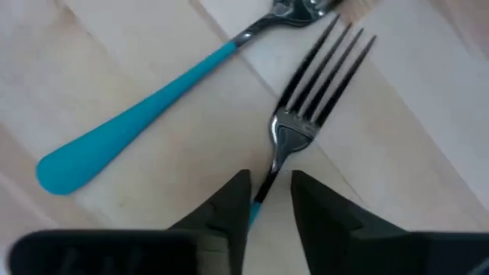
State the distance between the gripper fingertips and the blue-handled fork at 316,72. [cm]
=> That's about 5.0 centimetres.
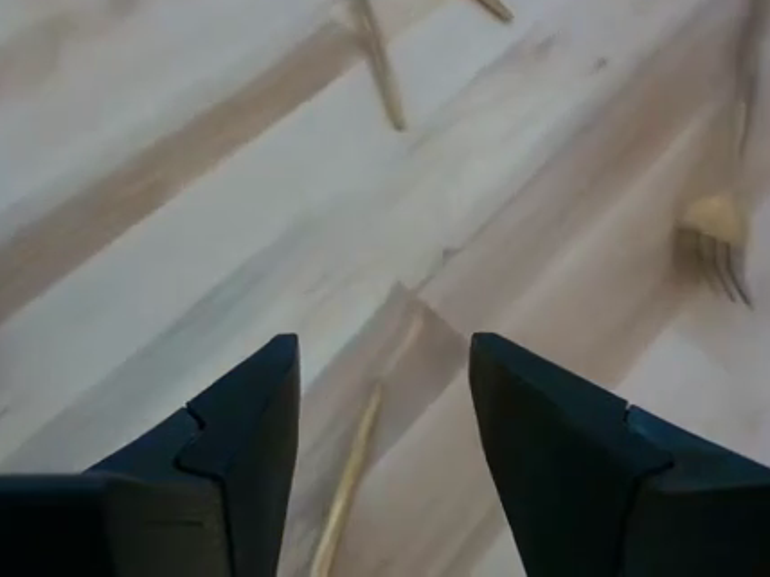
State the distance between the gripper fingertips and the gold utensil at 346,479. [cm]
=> That's about 10.1 centimetres.
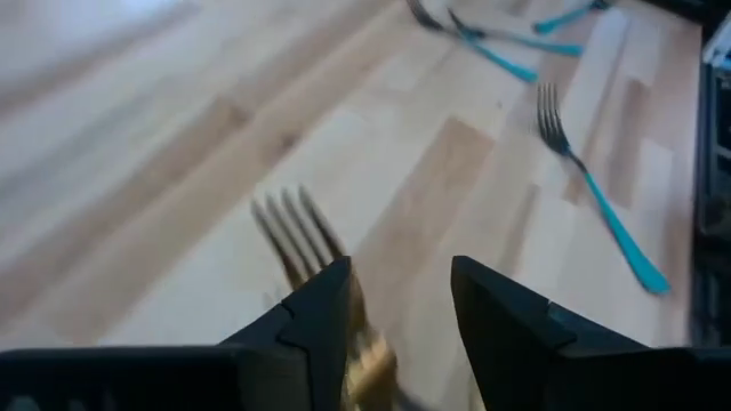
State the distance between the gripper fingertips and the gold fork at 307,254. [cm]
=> That's about 15.1 centimetres.
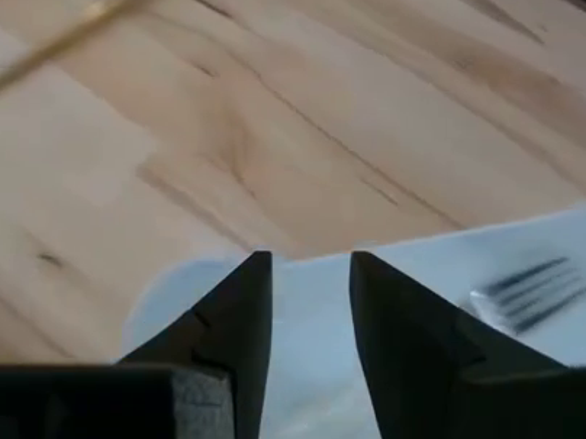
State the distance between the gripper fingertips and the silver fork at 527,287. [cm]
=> That's about 15.3 centimetres.
